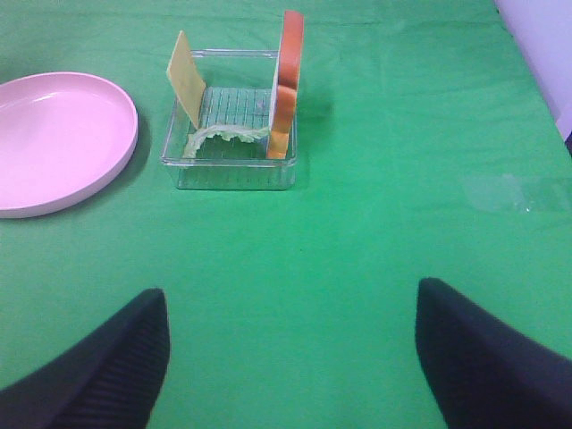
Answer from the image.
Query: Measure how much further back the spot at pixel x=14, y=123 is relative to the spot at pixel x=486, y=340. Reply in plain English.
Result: The spot at pixel x=14, y=123 sits deeper in the scene than the spot at pixel x=486, y=340, by 422 mm.
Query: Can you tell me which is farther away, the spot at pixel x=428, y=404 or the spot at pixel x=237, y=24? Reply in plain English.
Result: Between the spot at pixel x=428, y=404 and the spot at pixel x=237, y=24, the one lying at greater depth is the spot at pixel x=237, y=24.
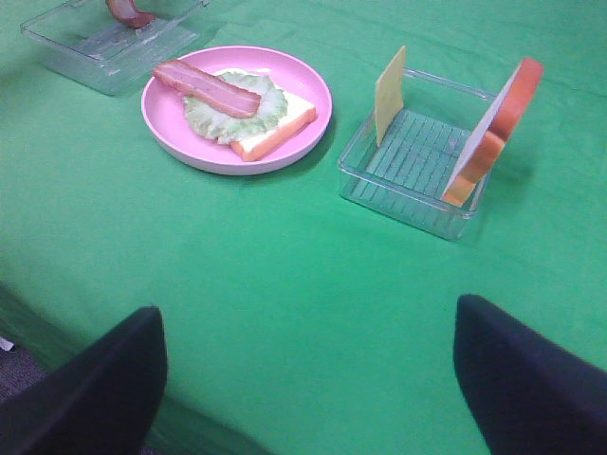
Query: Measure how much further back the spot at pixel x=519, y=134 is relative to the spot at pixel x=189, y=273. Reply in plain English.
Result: The spot at pixel x=519, y=134 sits deeper in the scene than the spot at pixel x=189, y=273, by 155 mm.
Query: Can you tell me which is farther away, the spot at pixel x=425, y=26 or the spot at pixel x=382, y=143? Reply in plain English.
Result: Between the spot at pixel x=425, y=26 and the spot at pixel x=382, y=143, the one lying at greater depth is the spot at pixel x=425, y=26.
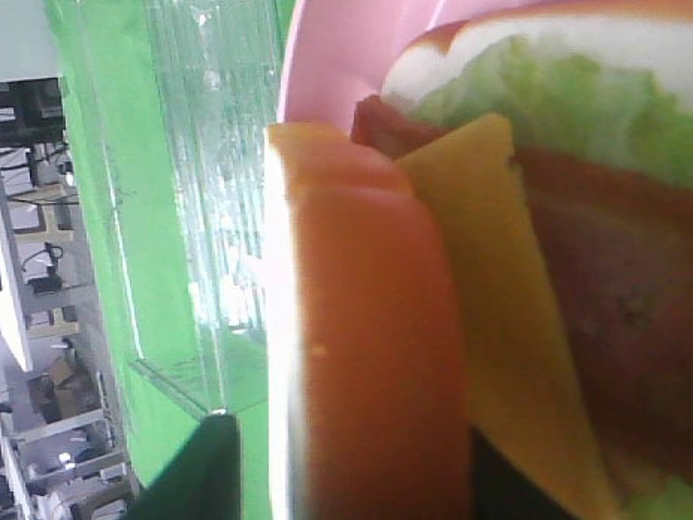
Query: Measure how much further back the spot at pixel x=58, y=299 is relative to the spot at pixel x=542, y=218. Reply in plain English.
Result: The spot at pixel x=58, y=299 sits deeper in the scene than the spot at pixel x=542, y=218, by 2079 mm.
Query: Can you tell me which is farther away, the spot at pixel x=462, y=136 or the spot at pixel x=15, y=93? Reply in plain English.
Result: Between the spot at pixel x=462, y=136 and the spot at pixel x=15, y=93, the one lying at greater depth is the spot at pixel x=15, y=93.
